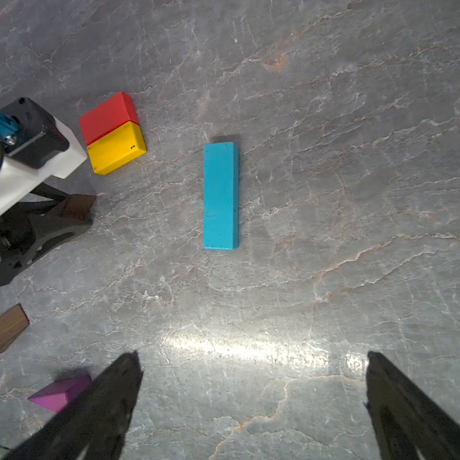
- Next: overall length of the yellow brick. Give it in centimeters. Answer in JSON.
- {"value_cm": 6.1}
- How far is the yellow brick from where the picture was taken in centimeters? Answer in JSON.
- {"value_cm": 25.7}
